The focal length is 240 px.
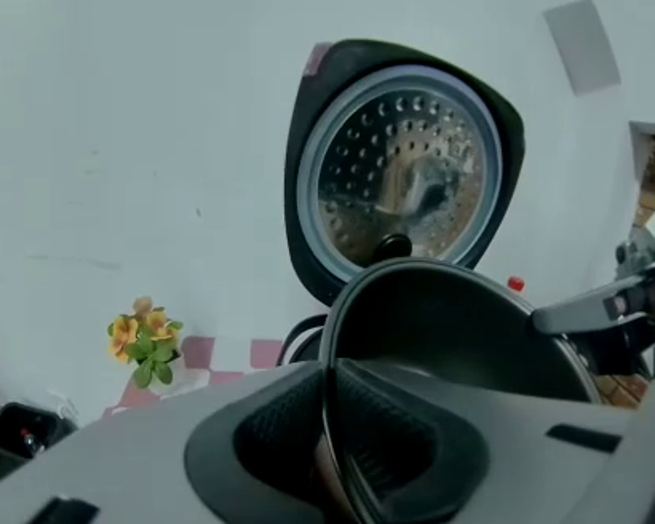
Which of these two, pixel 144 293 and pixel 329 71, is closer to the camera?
pixel 329 71

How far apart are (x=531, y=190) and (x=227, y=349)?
779mm

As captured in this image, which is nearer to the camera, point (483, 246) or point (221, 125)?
point (483, 246)

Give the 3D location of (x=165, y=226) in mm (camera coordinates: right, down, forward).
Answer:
(-273, -58, 356)

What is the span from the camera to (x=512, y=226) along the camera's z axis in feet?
1.649

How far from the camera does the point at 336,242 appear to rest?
0.793 ft

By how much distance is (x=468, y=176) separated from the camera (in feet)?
0.763

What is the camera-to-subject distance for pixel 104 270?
35.9 cm

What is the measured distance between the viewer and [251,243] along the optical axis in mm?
397

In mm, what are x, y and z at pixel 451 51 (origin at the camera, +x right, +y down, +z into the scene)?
(230, -385, 322)

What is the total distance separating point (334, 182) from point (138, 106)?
1.152 ft

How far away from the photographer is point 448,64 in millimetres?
159

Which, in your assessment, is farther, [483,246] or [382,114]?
[483,246]

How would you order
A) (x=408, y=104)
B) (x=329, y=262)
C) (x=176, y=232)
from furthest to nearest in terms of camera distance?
1. (x=176, y=232)
2. (x=329, y=262)
3. (x=408, y=104)

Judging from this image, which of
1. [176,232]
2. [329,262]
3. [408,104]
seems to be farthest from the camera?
[176,232]

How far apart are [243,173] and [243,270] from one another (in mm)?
168

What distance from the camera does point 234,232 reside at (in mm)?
384

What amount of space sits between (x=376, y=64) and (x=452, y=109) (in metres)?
0.092

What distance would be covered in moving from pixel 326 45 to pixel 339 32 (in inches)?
9.85

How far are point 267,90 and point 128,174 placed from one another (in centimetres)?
26.3

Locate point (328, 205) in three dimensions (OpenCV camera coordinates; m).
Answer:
(0.001, -0.053, 0.220)

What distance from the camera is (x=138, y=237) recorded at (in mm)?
352

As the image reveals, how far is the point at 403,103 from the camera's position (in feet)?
0.597
